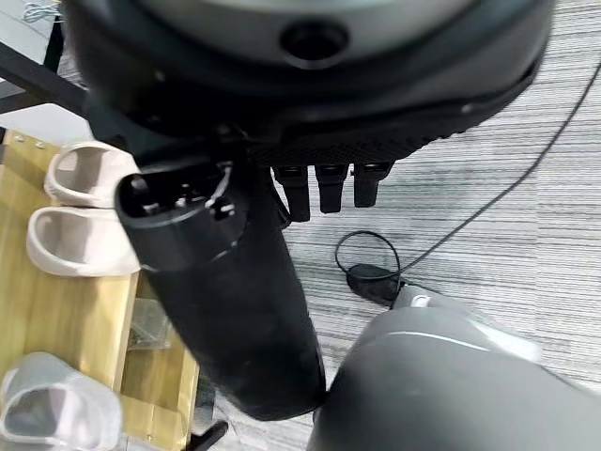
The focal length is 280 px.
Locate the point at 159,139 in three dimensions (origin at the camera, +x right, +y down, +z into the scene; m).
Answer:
(-0.030, -0.020, 0.059)

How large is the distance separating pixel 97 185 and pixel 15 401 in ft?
1.036

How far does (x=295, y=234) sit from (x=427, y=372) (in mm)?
558

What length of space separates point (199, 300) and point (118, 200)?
32mm

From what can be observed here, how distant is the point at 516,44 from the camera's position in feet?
0.137

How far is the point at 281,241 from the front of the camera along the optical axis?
0.086m

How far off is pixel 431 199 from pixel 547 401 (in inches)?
22.04

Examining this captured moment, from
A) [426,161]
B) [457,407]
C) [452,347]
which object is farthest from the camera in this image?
[426,161]

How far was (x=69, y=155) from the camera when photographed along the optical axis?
1.291 ft

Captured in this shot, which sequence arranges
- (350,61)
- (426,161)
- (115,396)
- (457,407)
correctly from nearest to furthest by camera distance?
(350,61) < (457,407) < (115,396) < (426,161)

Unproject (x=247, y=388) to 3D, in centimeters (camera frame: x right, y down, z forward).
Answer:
(-1.8, 5.1, 9.2)

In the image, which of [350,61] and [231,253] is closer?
[350,61]

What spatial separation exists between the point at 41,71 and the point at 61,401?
0.411m

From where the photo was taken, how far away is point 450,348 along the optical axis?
0.096m

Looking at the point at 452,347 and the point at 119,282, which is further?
the point at 119,282

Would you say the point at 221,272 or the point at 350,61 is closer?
the point at 350,61

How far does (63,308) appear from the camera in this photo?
1.462 feet

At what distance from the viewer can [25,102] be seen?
305 millimetres

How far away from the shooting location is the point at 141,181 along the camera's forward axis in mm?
69

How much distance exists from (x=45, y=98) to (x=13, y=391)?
1.281 ft

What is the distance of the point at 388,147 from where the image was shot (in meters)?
0.067

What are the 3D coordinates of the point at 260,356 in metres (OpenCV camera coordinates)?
(-0.013, 0.038, 0.086)

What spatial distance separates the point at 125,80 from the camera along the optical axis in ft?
0.148
